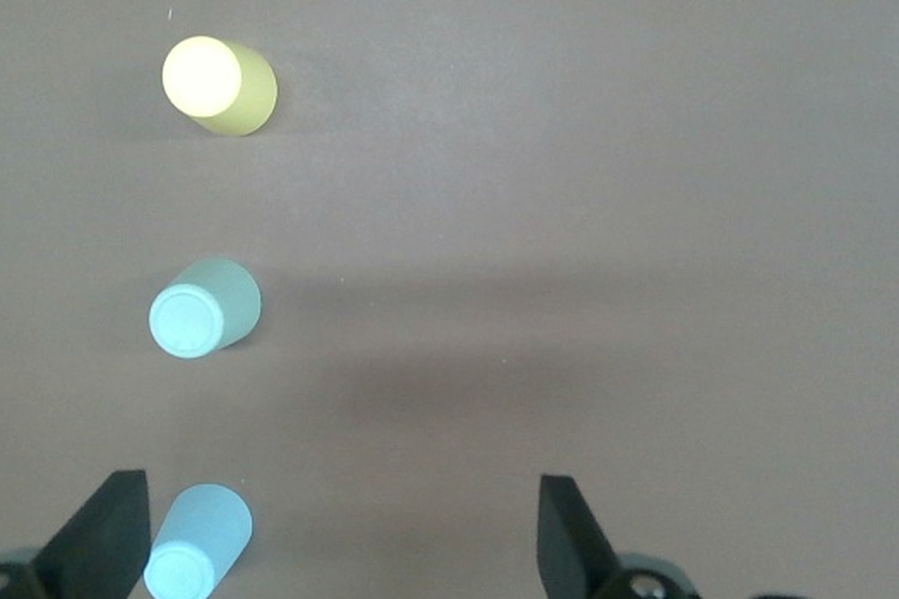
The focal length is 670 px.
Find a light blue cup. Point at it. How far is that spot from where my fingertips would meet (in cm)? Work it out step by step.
Where the fingertips would meet: pixel (351, 490), depth ≈ 16.4 cm
Light blue cup: pixel (206, 529), depth ≈ 53.7 cm
Ahead = object depth - fingertip depth = 53.7 - 16.4 = 37.3 cm
Right of the fingertips ≈ -14.3 cm
Down from the fingertips ≈ 16.9 cm
Straight-line distance = √(ahead² + right² + down²) = √(37.3² + (-14.3)² + 16.9²) = 43.4 cm
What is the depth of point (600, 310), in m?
0.562
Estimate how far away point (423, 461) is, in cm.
58.2
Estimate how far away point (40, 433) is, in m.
0.590
